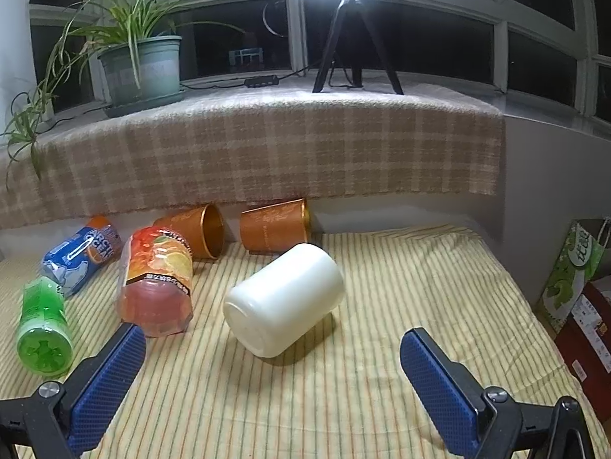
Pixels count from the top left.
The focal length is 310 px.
Q: Planning a pinch grasp on the white cup: how wide is it? No need to be exact. Tell me briefly.
A: The white cup is approximately 3 inches in width.
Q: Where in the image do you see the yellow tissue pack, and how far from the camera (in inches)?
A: This image doesn't seem to have a yellow tissue pack in it.
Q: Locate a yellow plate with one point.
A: This photo doesn't show any yellow plate.
